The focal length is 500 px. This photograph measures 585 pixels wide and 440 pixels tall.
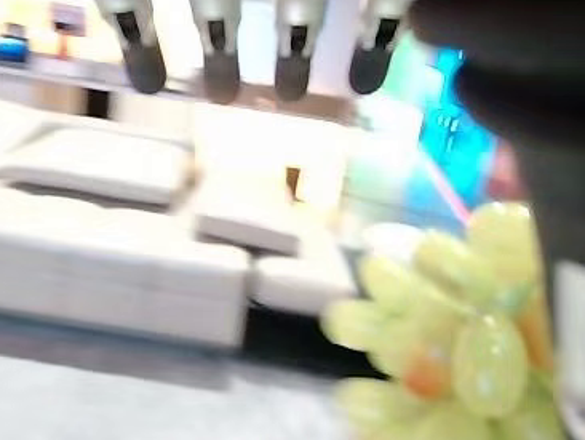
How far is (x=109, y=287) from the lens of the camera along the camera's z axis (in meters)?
1.477

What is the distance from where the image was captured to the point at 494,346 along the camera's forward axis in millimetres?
175

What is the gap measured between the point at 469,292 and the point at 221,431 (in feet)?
4.205

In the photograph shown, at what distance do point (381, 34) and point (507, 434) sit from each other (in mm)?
136

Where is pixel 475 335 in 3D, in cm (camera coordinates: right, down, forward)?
(6.3, 4.0, 18.0)

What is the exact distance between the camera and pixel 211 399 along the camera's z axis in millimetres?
1448

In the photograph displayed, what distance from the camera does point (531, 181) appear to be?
6.9 centimetres

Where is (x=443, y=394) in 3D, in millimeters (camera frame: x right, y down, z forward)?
(52, 61, 182)

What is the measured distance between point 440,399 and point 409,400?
12 mm

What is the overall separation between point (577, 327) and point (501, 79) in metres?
0.067

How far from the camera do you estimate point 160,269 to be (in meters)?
1.485

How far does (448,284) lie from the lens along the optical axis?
20.6 cm

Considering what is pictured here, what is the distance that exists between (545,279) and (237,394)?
1.493 meters

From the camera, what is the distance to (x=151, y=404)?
1360 millimetres

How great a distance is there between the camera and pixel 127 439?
1225mm

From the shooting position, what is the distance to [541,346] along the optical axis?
177mm

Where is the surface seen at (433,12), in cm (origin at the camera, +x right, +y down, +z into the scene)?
(1.6, -2.3, 5.7)
